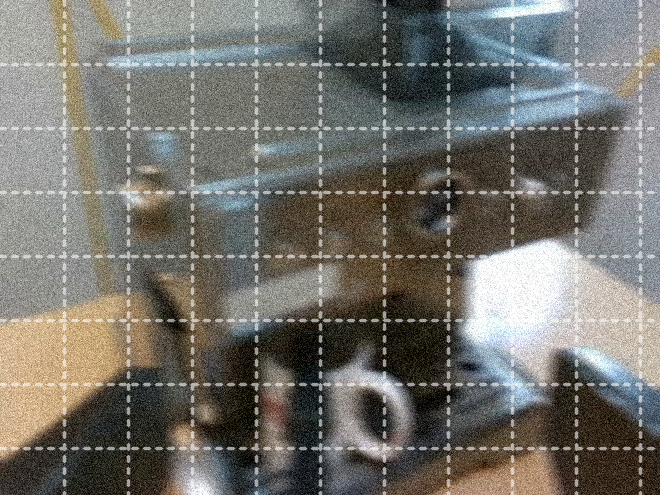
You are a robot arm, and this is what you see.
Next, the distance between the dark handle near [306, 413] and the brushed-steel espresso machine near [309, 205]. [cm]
The distance of the dark handle near [306, 413] from the brushed-steel espresso machine near [309, 205] is about 11.3 cm.
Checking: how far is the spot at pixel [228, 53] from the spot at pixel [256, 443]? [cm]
Going straight from the spot at pixel [228, 53] to the spot at pixel [256, 443] covers 30.1 cm.
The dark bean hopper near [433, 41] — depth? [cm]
The photo places the dark bean hopper near [433, 41] at a depth of 38.6 cm.
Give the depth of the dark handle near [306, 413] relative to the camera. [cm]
The dark handle near [306, 413] is at a depth of 34.1 cm.
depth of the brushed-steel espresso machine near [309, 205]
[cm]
In camera coordinates, the brushed-steel espresso machine near [309, 205] has a depth of 32.3 cm.
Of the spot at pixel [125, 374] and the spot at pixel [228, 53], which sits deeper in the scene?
Depth comparison of the spot at pixel [125, 374] and the spot at pixel [228, 53]: the farther is the spot at pixel [228, 53].
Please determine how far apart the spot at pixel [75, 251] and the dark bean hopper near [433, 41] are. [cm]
The real-world distance between the spot at pixel [75, 251] and the dark bean hopper near [433, 41] is approximately 77.1 cm.
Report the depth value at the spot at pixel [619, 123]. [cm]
The spot at pixel [619, 123] has a depth from the camera of 42.8 cm.
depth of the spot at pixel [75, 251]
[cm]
The distance from the camera to the spot at pixel [75, 251] is 98.6 cm.
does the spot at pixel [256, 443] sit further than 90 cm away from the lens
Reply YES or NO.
NO
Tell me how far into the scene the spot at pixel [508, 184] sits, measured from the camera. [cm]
The camera is separated from the spot at pixel [508, 184] by 40.1 cm.
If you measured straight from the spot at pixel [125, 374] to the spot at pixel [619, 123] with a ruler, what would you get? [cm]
The vector from the spot at pixel [125, 374] to the spot at pixel [619, 123] has a length of 40.8 cm.
